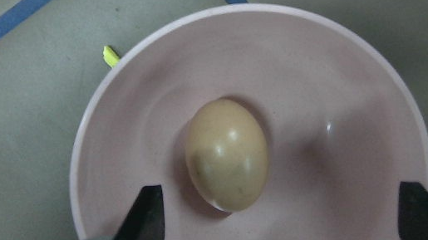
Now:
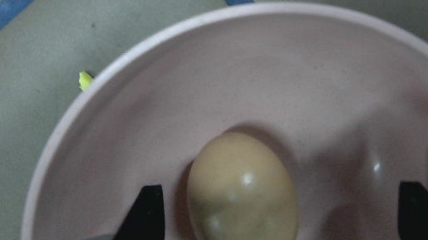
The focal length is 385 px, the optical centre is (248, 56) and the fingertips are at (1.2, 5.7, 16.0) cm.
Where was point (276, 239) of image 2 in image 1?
[250, 179]
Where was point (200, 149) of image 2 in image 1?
[196, 111]
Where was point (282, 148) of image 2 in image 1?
[261, 116]
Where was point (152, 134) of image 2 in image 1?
[161, 97]
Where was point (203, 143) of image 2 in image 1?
[199, 107]
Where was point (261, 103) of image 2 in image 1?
[246, 80]
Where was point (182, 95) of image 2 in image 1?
[186, 69]
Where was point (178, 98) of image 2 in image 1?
[183, 71]
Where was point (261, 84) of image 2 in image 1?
[247, 65]
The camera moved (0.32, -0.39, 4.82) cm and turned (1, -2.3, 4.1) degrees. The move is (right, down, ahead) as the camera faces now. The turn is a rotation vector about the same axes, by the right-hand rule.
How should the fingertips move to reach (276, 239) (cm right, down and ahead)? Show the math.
Same point in image 1: (250, 179)
Lens distortion: small
Without the rotation = (250, 179) rotated by (-1, 2.3, -4.1) degrees = (275, 186)
Parallax in y = 186 - 239 = -53 px
Pixels from centre = 186 - 56 = 130 px
Depth = (focal length × move down - pixels from centre × move ahead) / parallax = (385 × (-0.39) - 130 × 4.82) / (-53) = (-150.15 - 626.6) / (-53) = -776.75 / (-53) = 14.7 cm
Right of the camera = (x - centre x) × depth / focal length = (276 - 248) × 14.7 / 385 = 1.1 cm
Down from the camera = (y - centre y) × depth / focal length = (239 - 56) × 14.7 / 385 = 7.0 cm
From the fingertips = (right, down, depth) - fingertips = (1.1, 7.0, 14.7) - (1.2, 5.7, 16.0) = (-0.1, 1.3, -1.3) cm
Is that point where the fingertips would close? maybe
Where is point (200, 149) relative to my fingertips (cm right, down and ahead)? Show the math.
Same point in image 1: (196, 111)
Lens distortion: small
Without the rotation = (196, 111) rotated by (-1, 2.3, -4.1) degrees = (216, 121)
Parallax in y = 121 - 149 = -28 px
Pixels from centre = 121 - 56 = 65 px
Depth = (focal length × move down - pixels from centre × move ahead) / parallax = (385 × (-0.39) - 65 × 4.82) / (-28) = (-150.15 - 313.3) / (-28) = -463.45 / (-28) = 16.6 cm
Right of the camera = (x - centre x) × depth / focal length = (200 - 248) × 16.6 / 385 = -2.1 cm
Down from the camera = (y - centre y) × depth / focal length = (149 - 56) × 16.6 / 385 = 4.0 cm
From the fingertips = (right, down, depth) - fingertips = (-2.1, 4.0, 16.6) - (1.2, 5.7, 16.0) = (-3.3, -1.7, 0.6) cm
Is that point where the fingertips would close? maybe
